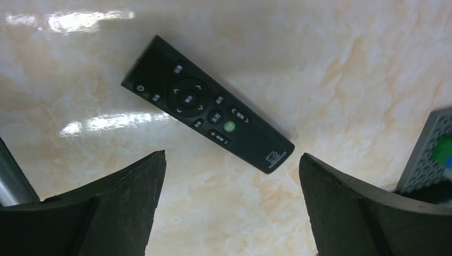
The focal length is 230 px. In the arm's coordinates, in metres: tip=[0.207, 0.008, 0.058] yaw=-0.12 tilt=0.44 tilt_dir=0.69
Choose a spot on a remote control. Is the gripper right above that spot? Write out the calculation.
Remote control: at (165, 79)
Going straight down, the gripper lands at: (215, 130)
Offset right in the image: about -0.032 m
Offset up in the image: about 0.042 m
Image right, in the arm's axes = (cos(yaw), sin(yaw)) = (cos(-0.12), sin(-0.12)) = (0.993, -0.120)
Image up, in the arm's axes = (-sin(yaw), cos(yaw)) = (0.120, 0.993)
Move = offset right * image right + offset up * image up = -0.032 * (0.993, -0.120) + 0.042 * (0.120, 0.993) = (-0.027, 0.046) m
New position = tip + move = (0.207, 0.008) + (-0.027, 0.046) = (0.180, 0.054) m
Length of the move = sqrt((-0.027)^2 + 0.046^2) = 0.053 m
Lined up (within 0.02 m)? 0.053 >= 0.02, so no
